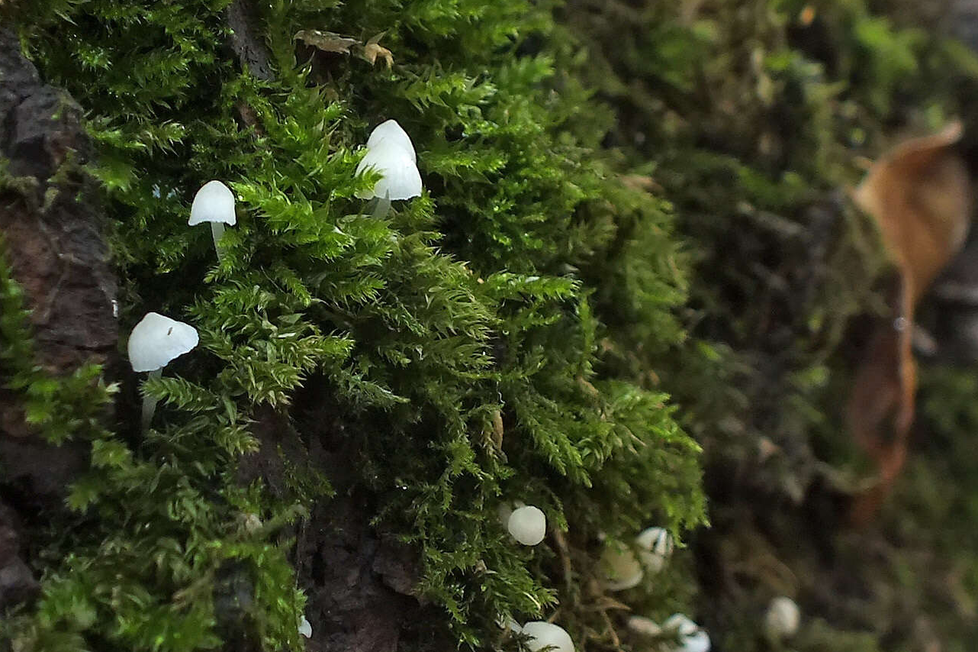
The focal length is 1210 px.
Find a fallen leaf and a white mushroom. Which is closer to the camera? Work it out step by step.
Fallen leaf: at (918, 252), depth ≈ 17.7 cm
White mushroom: at (158, 348), depth ≈ 10.6 cm
Comparison: 10.6 < 17.7
Closer: white mushroom
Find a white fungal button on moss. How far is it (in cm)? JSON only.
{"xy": [390, 166], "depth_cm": 11.5}
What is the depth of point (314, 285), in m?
0.11
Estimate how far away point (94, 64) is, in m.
0.11
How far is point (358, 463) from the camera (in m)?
0.12
